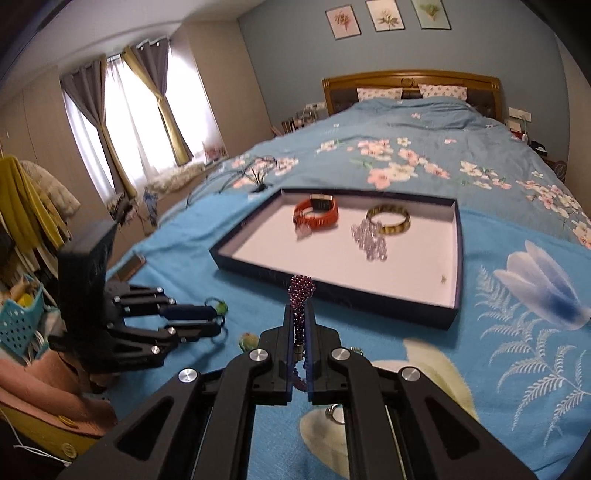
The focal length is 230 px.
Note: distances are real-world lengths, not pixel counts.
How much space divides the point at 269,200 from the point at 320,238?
0.134 m

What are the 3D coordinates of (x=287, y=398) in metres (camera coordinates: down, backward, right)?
(0.048, -0.066, -0.003)

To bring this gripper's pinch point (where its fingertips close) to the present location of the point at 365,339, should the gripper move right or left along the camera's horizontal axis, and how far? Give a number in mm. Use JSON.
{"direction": "right", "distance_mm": 57}

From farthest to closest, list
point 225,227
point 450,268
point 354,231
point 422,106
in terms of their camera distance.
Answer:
point 422,106 → point 225,227 → point 354,231 → point 450,268

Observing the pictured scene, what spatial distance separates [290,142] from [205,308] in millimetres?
1220

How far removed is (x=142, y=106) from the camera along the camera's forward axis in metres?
1.629

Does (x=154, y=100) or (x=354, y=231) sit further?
(x=154, y=100)

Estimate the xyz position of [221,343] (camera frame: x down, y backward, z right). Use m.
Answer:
(0.089, -0.211, -0.077)

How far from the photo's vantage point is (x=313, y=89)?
2.049m

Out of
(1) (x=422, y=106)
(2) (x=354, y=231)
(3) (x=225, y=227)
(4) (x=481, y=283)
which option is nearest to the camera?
(4) (x=481, y=283)

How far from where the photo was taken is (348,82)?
1725mm

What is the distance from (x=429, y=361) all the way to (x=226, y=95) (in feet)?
9.422

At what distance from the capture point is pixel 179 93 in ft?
6.071

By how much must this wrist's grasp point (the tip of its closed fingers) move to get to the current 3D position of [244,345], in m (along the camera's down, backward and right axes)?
(0.046, -0.064, -0.049)

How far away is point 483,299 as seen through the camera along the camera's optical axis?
0.163 meters

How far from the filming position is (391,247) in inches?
9.97

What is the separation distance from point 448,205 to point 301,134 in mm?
1274

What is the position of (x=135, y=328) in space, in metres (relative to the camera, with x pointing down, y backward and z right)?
(0.063, -0.155, -0.141)

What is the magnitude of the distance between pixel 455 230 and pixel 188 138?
2803mm

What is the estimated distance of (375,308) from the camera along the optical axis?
186 millimetres

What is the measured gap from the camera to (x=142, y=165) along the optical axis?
1904 mm

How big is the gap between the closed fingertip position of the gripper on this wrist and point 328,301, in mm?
95

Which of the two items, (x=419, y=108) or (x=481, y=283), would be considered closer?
(x=481, y=283)

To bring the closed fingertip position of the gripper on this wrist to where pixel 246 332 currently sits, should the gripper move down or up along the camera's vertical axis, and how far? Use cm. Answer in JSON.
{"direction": "down", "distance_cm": 3.7}

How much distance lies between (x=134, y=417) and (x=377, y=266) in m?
0.242

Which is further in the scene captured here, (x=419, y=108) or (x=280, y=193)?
(x=419, y=108)

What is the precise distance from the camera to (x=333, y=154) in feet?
2.230
